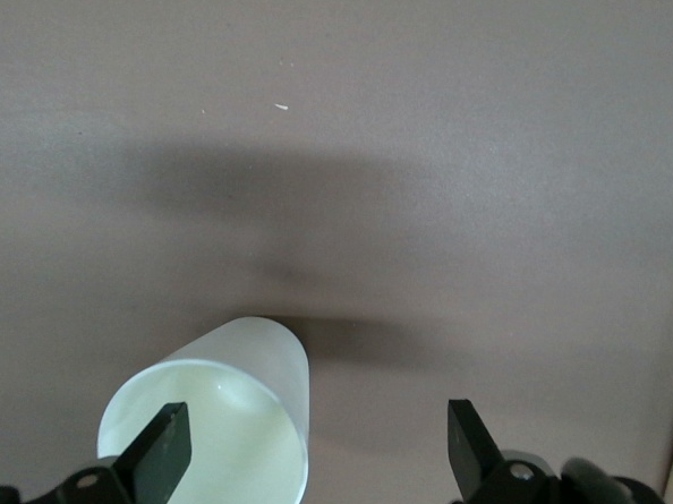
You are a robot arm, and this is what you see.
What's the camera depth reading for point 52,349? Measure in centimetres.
24.2
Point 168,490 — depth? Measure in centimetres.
13.2
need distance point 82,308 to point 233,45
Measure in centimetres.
15.9
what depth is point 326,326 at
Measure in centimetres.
23.0
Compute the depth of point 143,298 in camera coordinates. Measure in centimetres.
23.4
